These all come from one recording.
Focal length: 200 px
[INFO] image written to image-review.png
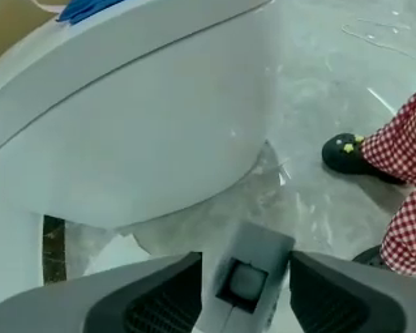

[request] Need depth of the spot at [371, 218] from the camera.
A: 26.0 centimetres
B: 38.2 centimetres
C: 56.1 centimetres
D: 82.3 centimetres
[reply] B
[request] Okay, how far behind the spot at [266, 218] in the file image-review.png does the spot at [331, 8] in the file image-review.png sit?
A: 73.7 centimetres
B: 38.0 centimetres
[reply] B
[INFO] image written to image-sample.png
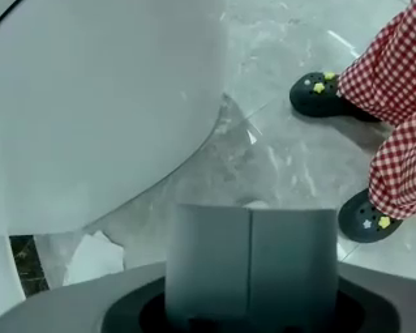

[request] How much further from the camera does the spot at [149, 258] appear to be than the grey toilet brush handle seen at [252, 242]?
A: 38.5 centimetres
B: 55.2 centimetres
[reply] A
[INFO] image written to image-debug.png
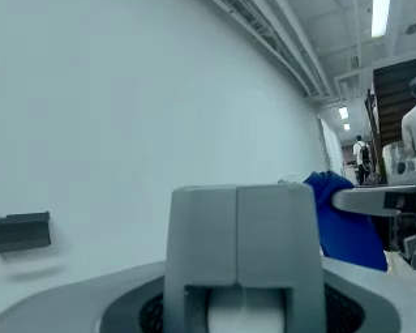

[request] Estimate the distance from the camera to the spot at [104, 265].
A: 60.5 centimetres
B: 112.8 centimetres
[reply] A
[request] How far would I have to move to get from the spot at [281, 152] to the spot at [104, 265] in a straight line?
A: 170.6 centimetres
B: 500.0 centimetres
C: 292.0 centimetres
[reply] A
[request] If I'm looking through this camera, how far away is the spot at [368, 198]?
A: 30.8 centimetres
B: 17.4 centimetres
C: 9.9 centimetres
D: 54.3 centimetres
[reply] B
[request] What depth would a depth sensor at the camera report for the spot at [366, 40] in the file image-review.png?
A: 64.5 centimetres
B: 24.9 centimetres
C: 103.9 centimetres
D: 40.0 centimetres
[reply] A
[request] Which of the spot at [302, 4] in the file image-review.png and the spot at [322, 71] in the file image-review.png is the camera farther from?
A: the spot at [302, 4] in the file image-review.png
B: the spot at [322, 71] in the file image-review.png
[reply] A
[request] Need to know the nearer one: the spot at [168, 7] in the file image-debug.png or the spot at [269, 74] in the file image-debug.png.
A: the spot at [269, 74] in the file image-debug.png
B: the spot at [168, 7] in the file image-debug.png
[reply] B
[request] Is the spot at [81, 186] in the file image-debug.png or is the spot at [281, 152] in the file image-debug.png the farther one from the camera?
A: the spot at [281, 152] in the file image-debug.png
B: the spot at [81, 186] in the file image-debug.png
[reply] A
